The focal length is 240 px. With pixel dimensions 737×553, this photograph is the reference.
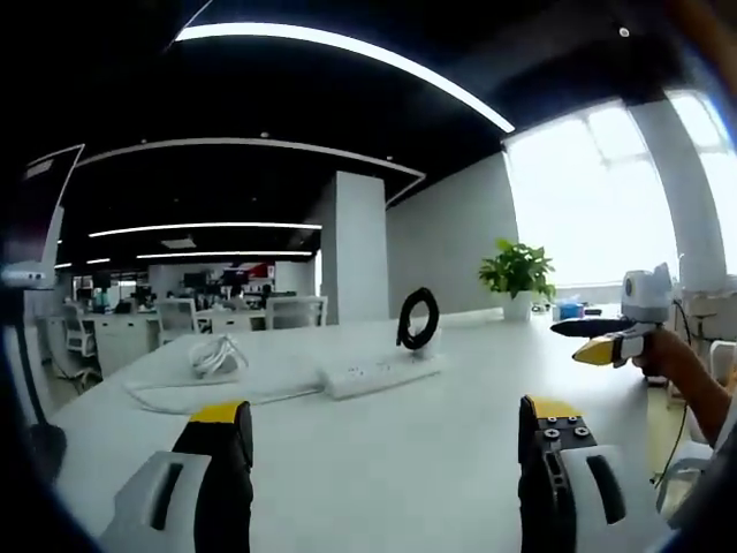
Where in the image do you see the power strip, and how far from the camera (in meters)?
[374, 375], 0.340 meters

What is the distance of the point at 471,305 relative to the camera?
9.125ft

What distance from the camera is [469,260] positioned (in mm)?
2789

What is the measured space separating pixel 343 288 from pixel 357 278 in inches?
8.64

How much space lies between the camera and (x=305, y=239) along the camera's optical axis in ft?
17.659

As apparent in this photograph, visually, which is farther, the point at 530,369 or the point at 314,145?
the point at 314,145

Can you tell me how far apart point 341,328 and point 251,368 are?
603 millimetres

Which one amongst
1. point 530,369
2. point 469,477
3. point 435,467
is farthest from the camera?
point 530,369

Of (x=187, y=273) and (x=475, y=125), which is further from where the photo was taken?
(x=187, y=273)

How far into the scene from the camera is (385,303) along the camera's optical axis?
10.367 ft

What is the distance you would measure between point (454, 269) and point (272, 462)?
3.056 metres

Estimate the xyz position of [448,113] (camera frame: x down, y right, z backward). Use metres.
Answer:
(-1.883, 0.727, -2.005)

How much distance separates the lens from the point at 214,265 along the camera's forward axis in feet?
14.336

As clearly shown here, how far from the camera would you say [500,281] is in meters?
0.925

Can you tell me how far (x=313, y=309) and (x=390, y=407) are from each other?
1499 mm

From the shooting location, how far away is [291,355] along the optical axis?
1.824 ft

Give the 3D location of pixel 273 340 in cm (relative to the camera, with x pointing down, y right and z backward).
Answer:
(16.3, -35.4, -74.8)

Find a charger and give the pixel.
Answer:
(417, 323)

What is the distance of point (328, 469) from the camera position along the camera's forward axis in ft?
0.508
